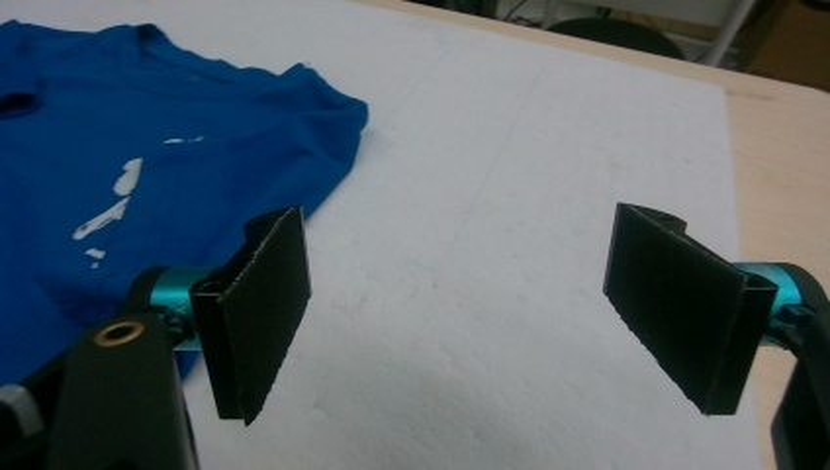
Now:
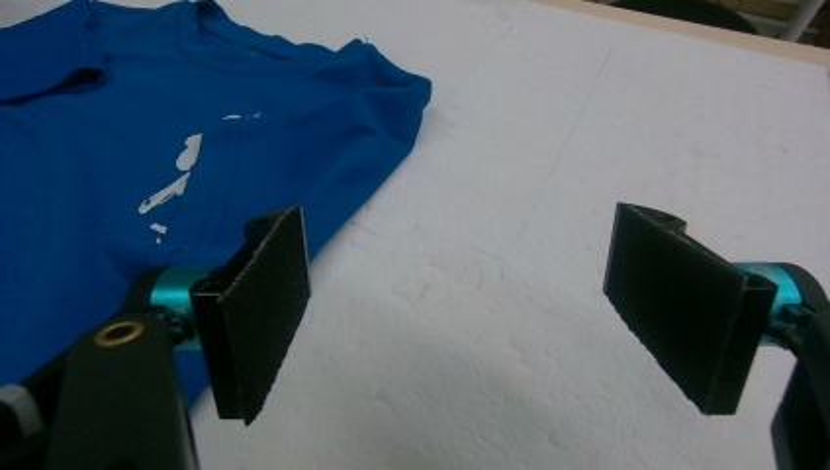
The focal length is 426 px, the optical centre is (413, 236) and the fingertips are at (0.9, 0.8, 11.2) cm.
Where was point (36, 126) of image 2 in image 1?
out of view
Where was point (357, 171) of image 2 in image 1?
[297, 191]
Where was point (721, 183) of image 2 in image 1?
[634, 192]
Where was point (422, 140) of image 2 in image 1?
[361, 160]
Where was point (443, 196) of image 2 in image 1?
[380, 213]
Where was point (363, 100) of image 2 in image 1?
[303, 123]
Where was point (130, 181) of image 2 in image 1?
[65, 207]
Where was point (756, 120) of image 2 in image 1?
[666, 135]
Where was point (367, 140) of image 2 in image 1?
[306, 161]
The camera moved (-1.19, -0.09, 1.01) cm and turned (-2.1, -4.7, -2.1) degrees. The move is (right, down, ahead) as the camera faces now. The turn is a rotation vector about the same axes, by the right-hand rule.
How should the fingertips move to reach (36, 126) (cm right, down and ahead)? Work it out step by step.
Same point in image 1: out of view, so can't triangulate
Estimated depth ≈ 22.6 cm
Right of the camera ≈ -20.2 cm
Down from the camera ≈ -5.9 cm
From the fingertips = (right, down, depth) − fingertips = (-20.2, -5.9, 22.6) − (0.9, 0.8, 11.2) = (-21.1, -6.7, 11.4) cm
Between the fingers? no
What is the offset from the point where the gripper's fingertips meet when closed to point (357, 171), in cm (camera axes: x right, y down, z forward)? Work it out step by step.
Same point in image 1: (297, 191)
Lens distortion: small
With the camera's turn undone = (297, 191) rotated by (2.1, 4.7, 2.1) degrees = (335, 173)
Parallax in x = 335 − 357 = -22 px
Pixels from centre = 335 − 413 = -78 px
Depth = (focal length × move right − pixels from centre × move ahead) / parallax = (426 × (-1.19) − (-78) × 1.01) / (-22) = (-506.94 − (-78.78)) / (-22) = -428.16 / (-22) = 19.5 cm
Right of the camera = (x − centre x) × depth / focal length = (357 − 413) × 19.5 / 426 = -2.6 cm
Down from the camera = (y − centre y) × depth / focal length = (171 − 236) × 19.5 / 426 = -3.0 cm
From the fingertips = (right, down, depth) − fingertips = (-2.6, -3.0, 19.5) − (0.9, 0.8, 11.2) = (-3.5, -3.8, 8.3) cm
Between the fingers? no
